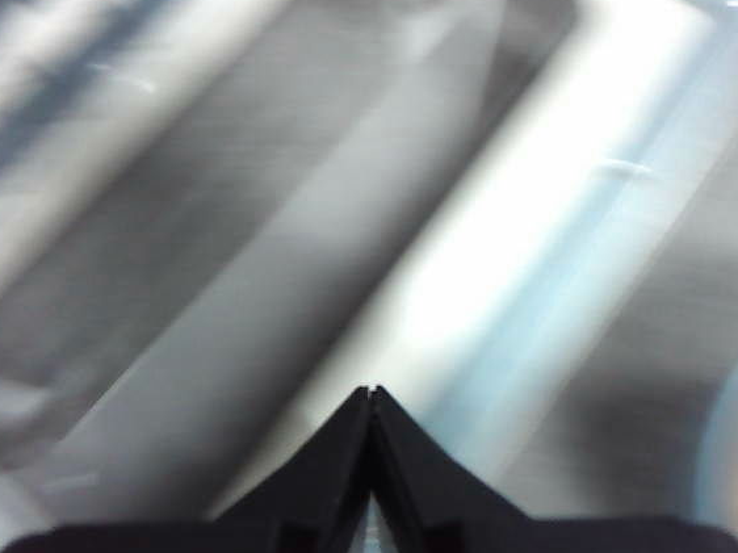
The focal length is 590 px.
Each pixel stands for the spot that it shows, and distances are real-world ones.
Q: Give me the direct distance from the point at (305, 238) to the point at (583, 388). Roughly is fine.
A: 11 cm.
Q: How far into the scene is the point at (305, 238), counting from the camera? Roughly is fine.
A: 21 cm.
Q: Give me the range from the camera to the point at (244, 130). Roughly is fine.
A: 22 cm.
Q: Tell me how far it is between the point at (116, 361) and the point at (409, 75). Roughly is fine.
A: 15 cm.
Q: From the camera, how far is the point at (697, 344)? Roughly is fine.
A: 20 cm.
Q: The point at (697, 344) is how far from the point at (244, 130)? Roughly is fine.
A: 18 cm.
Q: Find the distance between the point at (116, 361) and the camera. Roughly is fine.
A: 20 cm.
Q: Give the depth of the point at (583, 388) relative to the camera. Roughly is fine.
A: 20 cm.
